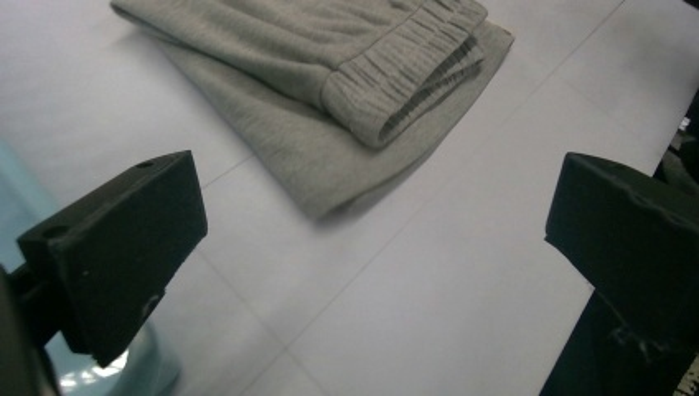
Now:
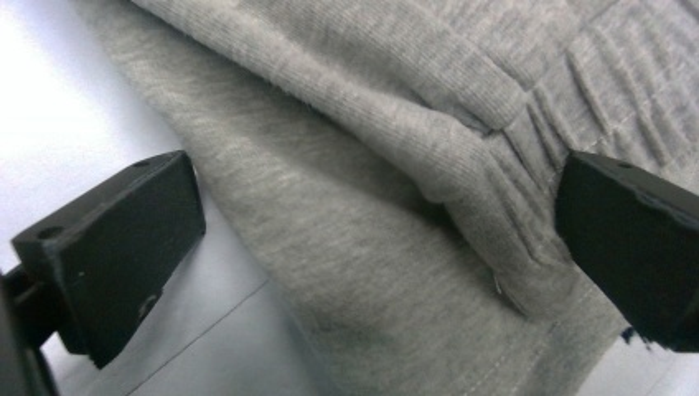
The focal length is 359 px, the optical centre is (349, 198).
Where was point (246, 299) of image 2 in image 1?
[242, 161]
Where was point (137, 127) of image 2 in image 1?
[193, 98]
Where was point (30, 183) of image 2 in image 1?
[148, 117]
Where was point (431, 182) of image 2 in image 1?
[318, 108]
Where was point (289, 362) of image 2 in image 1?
[262, 184]
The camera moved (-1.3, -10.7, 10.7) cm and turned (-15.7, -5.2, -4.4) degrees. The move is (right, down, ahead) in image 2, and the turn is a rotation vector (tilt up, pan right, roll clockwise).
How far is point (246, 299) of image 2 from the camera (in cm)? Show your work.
Same point in image 1: (242, 161)
Lens distortion: small
Without the rotation = (242, 161) rotated by (15.7, 5.2, 4.4) degrees = (278, 51)
Disparity in y = 51 - 299 = -248 px
Pixels from centre = 51 - 198 = -147 px
Depth = (focal length * move down - pixels from centre * move ahead) / disparity = (359 * (-10.7) - (-147) * 10.7) / (-248) = (-3841.3 - (-1572.9)) / (-248) = -2268.4 / (-248) = 9.1 cm
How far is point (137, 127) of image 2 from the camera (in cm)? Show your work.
Same point in image 1: (193, 98)
Lens distortion: small
Without the rotation = (193, 98) rotated by (15.7, 5.2, 4.4) degrees = (226, -26)
Disparity in y = -26 - 127 = -153 px
Pixels from centre = -26 - 198 = -224 px
Depth = (focal length * move down - pixels from centre * move ahead) / disparity = (359 * (-10.7) - (-224) * 10.7) / (-153) = (-3841.3 - (-2396.8)) / (-153) = -1444.5 / (-153) = 9.4 cm
